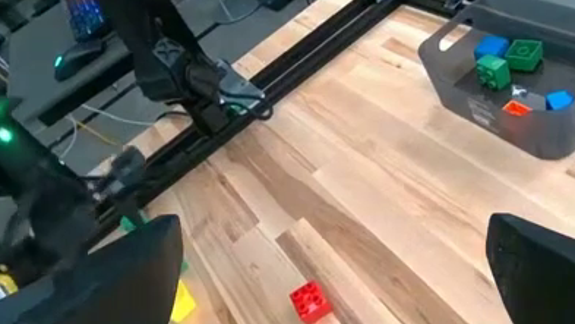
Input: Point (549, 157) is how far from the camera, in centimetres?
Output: The depth is 48.6 cm.
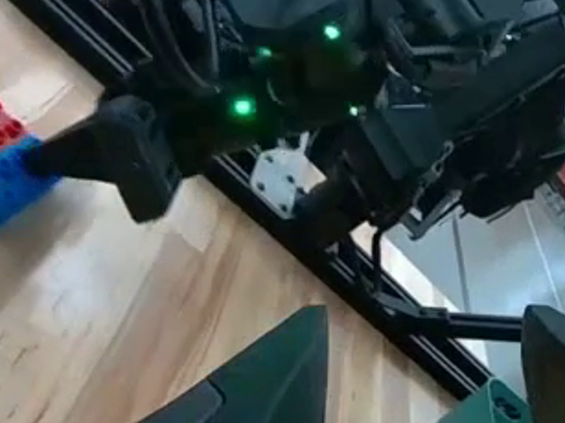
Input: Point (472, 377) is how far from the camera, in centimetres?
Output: The depth is 66.9 cm.
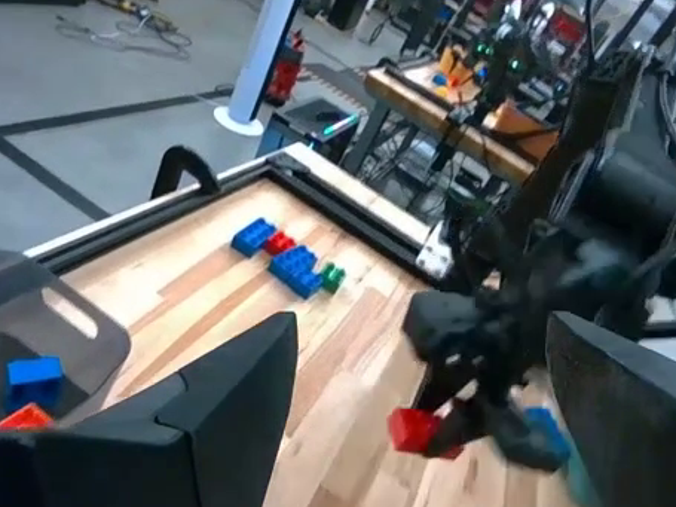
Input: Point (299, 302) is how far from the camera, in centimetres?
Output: The depth is 60.3 cm.
